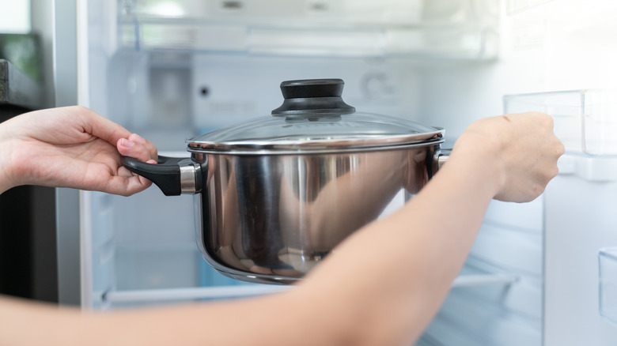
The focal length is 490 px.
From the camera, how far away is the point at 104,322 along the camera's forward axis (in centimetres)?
29

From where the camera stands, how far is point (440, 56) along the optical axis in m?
1.10

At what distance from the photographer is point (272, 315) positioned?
29cm

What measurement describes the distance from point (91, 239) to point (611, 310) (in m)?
0.83

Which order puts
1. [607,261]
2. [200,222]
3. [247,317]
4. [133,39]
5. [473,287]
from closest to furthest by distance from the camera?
1. [247,317]
2. [200,222]
3. [607,261]
4. [133,39]
5. [473,287]

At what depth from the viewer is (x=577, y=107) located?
759 millimetres

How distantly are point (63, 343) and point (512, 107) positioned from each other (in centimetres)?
81

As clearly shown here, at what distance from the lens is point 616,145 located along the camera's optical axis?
0.74 metres

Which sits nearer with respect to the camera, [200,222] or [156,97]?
[200,222]

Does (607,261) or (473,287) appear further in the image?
(473,287)

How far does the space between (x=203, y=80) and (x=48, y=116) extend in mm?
662

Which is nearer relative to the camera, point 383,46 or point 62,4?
point 62,4

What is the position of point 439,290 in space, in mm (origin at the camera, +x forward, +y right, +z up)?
(340, 90, -81)

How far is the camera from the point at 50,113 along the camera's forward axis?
2.12ft

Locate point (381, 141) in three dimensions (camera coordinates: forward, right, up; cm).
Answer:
(46, 7, 3)

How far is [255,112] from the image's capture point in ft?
4.33

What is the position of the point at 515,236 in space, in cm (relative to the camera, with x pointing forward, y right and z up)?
(105, 44, -13)

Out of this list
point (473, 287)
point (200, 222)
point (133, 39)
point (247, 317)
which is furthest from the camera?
point (473, 287)

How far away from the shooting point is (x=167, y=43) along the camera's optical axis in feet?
3.25

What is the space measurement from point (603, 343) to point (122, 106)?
1.10 meters

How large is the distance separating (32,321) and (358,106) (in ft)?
3.74

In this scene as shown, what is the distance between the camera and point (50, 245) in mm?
855

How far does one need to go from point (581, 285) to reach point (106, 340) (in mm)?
842
